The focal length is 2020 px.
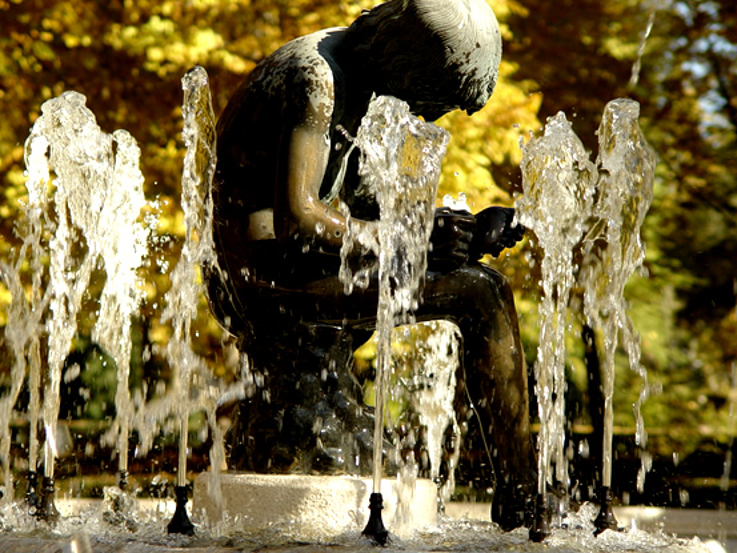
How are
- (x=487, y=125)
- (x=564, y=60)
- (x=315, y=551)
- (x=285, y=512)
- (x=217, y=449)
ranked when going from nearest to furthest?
(x=315, y=551) → (x=285, y=512) → (x=217, y=449) → (x=487, y=125) → (x=564, y=60)

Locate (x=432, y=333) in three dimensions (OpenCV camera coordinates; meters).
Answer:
(0.40, 0.36, 12.73)

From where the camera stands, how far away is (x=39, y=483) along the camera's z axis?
23.2 feet

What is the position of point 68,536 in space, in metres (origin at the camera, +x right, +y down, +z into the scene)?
(-0.77, 0.67, 5.17)

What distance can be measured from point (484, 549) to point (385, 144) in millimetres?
1751

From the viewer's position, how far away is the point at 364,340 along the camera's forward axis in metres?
6.93

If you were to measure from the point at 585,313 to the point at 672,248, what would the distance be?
5.84 meters

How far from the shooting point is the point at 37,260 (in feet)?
54.2

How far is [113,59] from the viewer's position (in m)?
17.4

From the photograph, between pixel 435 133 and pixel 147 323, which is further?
pixel 147 323

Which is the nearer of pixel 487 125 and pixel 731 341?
pixel 487 125

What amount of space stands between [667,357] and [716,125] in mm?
2918

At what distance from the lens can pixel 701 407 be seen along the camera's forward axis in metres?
23.4

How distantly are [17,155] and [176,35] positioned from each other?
1.82 m

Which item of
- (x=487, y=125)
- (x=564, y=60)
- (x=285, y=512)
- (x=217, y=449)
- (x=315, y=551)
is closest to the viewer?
(x=315, y=551)

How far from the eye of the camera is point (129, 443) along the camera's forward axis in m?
20.6

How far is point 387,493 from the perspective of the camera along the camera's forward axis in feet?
18.5

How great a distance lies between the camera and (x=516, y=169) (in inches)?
740

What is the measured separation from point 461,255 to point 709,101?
18.8 meters

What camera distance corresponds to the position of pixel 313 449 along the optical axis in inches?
237

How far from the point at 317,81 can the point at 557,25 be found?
1822 cm

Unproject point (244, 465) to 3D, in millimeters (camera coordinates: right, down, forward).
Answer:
(-383, 585, 6235)

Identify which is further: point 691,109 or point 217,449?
point 691,109
